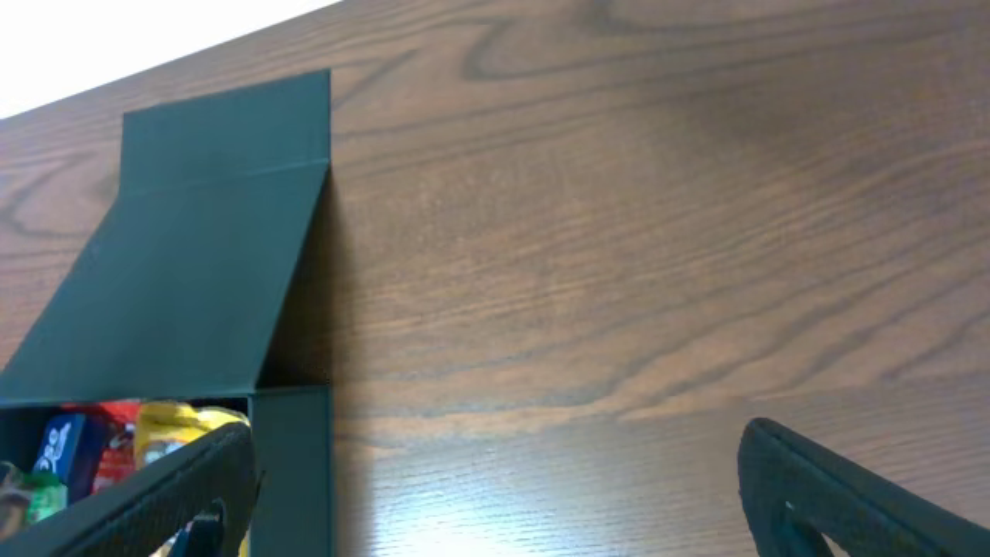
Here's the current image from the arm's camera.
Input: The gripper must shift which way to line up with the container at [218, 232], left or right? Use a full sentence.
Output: For alignment with the container at [218, 232], the direction of travel is left.
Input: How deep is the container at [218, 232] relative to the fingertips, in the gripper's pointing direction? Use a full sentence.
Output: The fingertips would draw level with the container at [218, 232] after a forward move of 26.8 centimeters.
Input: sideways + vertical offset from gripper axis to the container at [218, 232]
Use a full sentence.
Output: The alignment correction needed for the container at [218, 232] in the gripper's frame is 19.8 centimeters left and 5.0 centimeters down.
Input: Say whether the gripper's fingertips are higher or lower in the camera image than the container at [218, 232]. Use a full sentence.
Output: In the camera image, the gripper's fingertips appear lower than the container at [218, 232].
